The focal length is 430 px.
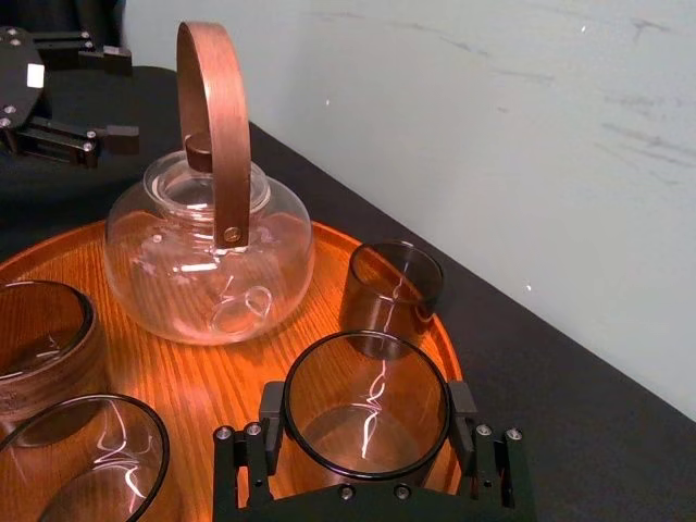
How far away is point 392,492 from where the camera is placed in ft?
0.412

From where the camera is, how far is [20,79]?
0.261m

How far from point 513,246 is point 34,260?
1.268 ft

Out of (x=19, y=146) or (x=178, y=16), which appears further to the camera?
(x=178, y=16)

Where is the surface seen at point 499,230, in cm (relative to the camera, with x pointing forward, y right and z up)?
(38.5, 13.4, 3.4)

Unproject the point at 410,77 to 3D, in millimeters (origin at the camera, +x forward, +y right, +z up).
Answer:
(401, 56, 179)

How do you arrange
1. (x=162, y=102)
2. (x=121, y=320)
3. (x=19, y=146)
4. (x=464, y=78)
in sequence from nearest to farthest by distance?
1. (x=19, y=146)
2. (x=121, y=320)
3. (x=464, y=78)
4. (x=162, y=102)

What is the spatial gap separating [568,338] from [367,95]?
0.306 meters

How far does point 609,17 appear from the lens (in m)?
0.274

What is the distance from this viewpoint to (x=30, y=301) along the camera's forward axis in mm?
238

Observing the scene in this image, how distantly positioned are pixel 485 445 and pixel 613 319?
0.246 m

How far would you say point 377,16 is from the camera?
406 millimetres

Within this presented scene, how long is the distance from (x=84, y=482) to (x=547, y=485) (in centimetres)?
25.4

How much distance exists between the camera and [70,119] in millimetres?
533

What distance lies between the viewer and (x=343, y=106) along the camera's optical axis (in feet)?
1.568

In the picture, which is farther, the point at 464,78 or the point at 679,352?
the point at 464,78

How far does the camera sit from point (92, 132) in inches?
10.36

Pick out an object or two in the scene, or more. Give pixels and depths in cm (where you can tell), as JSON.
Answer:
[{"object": "smoky grey cylindrical glass", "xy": [368, 407]}, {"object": "round orange-brown wooden tray", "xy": [234, 373], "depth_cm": 27.6}, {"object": "clear round glass teapot", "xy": [207, 266]}]
